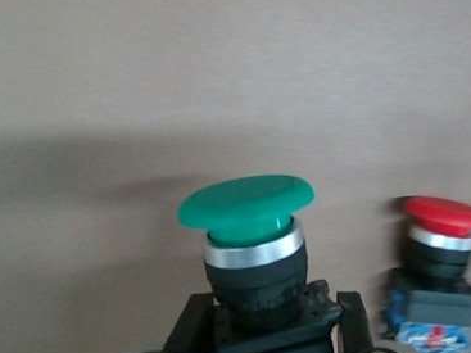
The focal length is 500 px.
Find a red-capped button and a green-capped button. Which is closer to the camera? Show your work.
Red-capped button: at (442, 216), depth: about 21.7 cm
Green-capped button: at (243, 212), depth: about 12.8 cm
Comparison: 12.8 < 21.7
Closer: green-capped button
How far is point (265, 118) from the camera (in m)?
0.231
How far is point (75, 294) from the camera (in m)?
0.221
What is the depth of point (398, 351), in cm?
21.4
